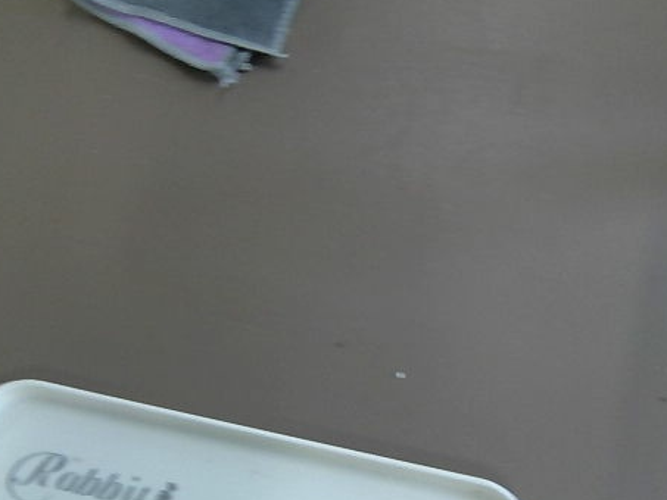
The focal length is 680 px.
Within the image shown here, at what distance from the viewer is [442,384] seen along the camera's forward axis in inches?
14.92

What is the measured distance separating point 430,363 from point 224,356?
115 mm

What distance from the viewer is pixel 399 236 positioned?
397mm

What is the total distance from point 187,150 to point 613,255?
0.26 m

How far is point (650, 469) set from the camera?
0.38 metres

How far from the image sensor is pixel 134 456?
1.170 ft

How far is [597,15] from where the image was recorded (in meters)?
0.44

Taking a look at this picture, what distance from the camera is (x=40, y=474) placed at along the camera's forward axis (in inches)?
13.81

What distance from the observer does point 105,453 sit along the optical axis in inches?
14.01

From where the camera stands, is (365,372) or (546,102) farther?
(546,102)

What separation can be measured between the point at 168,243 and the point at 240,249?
0.136 ft

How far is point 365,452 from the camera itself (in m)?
0.37

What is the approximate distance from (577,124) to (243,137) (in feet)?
0.66

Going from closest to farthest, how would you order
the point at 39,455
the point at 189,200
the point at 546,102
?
the point at 39,455 → the point at 189,200 → the point at 546,102

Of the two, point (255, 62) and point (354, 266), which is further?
point (255, 62)

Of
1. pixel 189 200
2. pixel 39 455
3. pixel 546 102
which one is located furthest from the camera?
pixel 546 102

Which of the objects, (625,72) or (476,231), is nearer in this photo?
(476,231)

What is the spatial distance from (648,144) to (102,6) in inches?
13.36

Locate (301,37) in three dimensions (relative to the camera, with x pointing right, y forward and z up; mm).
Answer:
(-20, 422, 130)

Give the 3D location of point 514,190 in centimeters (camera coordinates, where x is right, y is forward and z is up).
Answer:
(10.7, 40.8, 3.5)

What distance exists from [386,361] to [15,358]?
20.5cm

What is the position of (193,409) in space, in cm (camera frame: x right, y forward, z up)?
(-7.7, 36.7, -8.7)

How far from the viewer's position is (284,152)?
0.40 m
